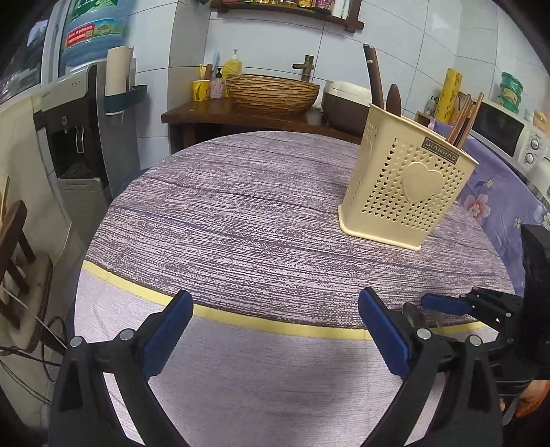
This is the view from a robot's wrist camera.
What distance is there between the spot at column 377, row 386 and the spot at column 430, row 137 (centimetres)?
about 23.1 centimetres

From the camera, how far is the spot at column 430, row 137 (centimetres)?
about 15.0 centimetres

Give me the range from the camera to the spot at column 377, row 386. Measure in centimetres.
about 12.3 centimetres

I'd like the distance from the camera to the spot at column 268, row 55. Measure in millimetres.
about 801 millimetres

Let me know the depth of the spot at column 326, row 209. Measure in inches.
about 11.2 inches

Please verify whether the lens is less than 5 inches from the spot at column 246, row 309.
no

